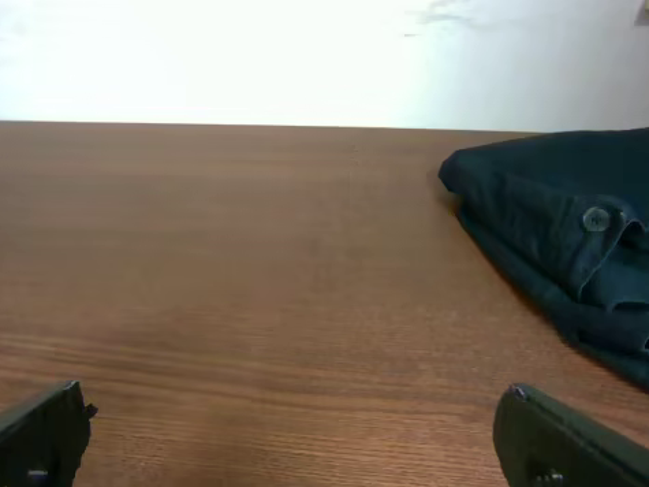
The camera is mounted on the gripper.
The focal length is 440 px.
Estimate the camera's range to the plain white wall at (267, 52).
About 538 millimetres.
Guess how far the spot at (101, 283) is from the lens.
Maybe 333 millimetres.
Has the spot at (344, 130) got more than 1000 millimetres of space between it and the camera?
Nope
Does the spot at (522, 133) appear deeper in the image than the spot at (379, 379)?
Yep
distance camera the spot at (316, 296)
I'd say 330 millimetres.
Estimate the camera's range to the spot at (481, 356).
I'd say 291 millimetres.
